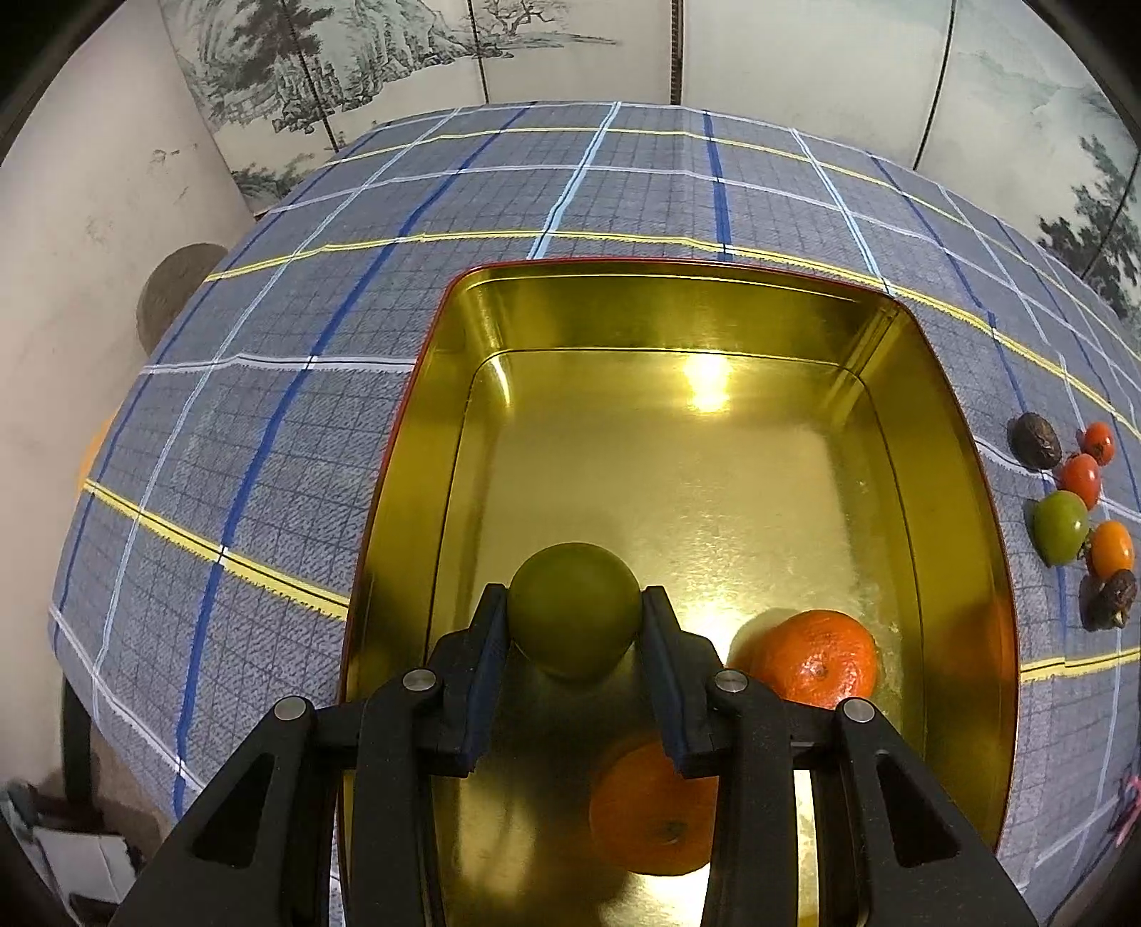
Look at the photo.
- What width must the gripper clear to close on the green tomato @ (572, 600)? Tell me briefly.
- The real-world width of the green tomato @ (572, 600) is close to 0.034 m.
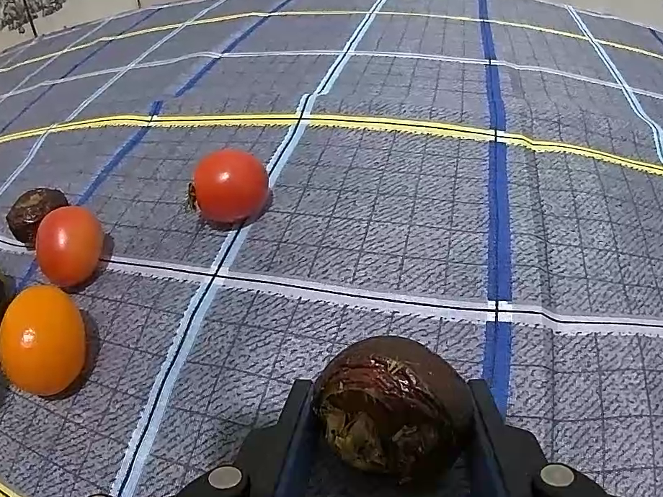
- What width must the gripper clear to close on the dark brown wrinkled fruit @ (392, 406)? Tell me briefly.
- The real-world width of the dark brown wrinkled fruit @ (392, 406) is close to 0.037 m.
